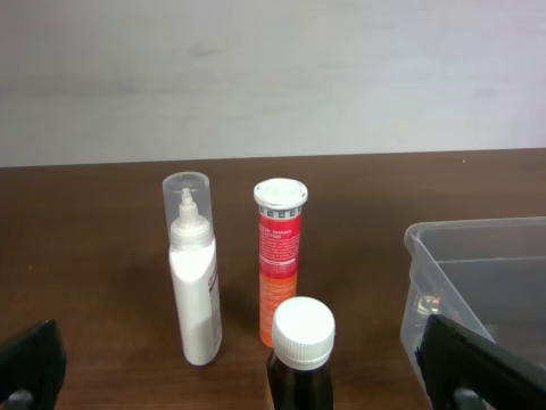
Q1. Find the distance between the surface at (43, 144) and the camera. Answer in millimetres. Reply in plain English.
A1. Approximately 579 millimeters.

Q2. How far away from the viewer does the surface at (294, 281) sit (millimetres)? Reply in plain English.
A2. 268 millimeters from the camera.

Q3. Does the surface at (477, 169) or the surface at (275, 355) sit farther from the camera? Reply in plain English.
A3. I'd go with the surface at (477, 169).

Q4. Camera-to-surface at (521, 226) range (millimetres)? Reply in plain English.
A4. Roughly 277 millimeters from the viewpoint.

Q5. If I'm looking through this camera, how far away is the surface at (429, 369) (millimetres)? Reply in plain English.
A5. Its depth is about 94 millimeters.

